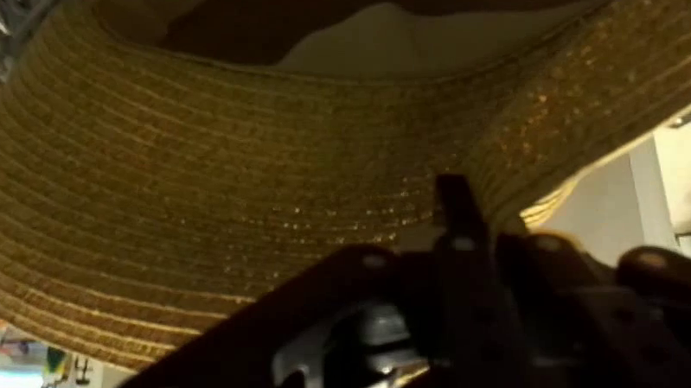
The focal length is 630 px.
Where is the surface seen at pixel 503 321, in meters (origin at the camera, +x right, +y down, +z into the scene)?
(0.024, 0.019, 0.097)

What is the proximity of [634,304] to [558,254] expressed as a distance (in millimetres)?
25

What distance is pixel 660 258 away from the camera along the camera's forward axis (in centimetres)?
12.0

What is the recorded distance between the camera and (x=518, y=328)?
95 mm

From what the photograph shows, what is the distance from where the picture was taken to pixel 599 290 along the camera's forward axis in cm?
10.5

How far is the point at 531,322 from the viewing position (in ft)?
0.390

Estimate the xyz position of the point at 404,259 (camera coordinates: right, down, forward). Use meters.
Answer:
(0.012, 0.013, 0.130)

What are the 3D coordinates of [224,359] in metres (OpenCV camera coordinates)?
(-0.018, 0.024, 0.095)

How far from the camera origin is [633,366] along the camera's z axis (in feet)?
0.287

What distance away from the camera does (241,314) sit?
0.346 feet

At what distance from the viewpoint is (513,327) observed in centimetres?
9.6

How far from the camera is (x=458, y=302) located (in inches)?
3.99

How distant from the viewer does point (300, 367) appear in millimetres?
101
